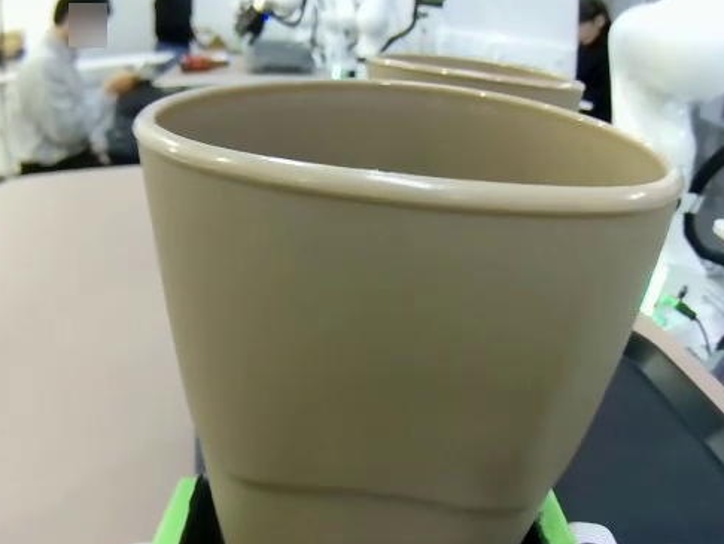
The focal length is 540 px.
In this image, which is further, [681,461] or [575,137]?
[681,461]

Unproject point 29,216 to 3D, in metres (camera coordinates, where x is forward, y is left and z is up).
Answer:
(0.467, 0.328, 0.059)

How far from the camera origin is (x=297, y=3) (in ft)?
5.883

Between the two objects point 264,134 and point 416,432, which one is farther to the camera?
point 264,134

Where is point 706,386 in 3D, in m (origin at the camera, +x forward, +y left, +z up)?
(0.286, -0.217, -0.067)

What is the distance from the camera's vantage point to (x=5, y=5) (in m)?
3.069

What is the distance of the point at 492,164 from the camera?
0.362 feet

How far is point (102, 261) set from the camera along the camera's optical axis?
1.256 feet

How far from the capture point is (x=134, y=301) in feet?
1.095

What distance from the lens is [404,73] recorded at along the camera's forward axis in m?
0.175

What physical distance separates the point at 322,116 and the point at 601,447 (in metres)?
0.212

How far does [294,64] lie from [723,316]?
5.170ft

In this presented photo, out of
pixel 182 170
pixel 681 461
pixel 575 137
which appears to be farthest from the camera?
pixel 681 461

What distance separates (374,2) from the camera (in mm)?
1750

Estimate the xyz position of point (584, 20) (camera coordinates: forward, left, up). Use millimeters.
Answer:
(2304, -1097, 1227)

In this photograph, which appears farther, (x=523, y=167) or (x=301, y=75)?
(x=301, y=75)

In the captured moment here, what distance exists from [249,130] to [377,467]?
0.208 feet

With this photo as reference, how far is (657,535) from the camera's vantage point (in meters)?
0.186

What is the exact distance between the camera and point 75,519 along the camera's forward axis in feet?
0.585

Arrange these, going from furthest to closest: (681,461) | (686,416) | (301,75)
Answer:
(301,75) > (686,416) > (681,461)

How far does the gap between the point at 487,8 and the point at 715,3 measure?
65.59 inches

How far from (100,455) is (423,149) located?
19.4cm
